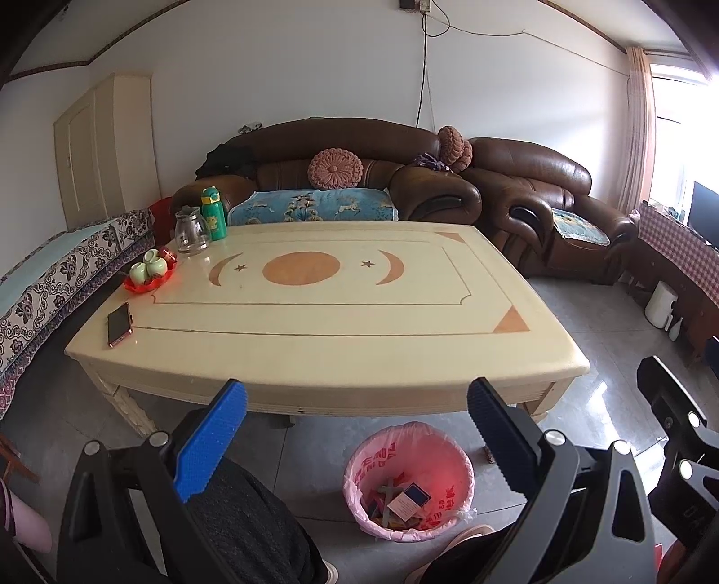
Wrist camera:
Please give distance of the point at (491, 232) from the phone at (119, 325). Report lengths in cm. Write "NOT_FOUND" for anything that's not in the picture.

180.5 cm

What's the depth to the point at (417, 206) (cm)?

141.2 cm

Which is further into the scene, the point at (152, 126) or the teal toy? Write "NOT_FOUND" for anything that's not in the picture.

NOT_FOUND

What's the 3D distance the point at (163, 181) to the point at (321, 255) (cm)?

257.9 cm

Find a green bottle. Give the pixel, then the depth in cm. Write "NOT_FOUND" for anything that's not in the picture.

(212, 219), 89.4 cm

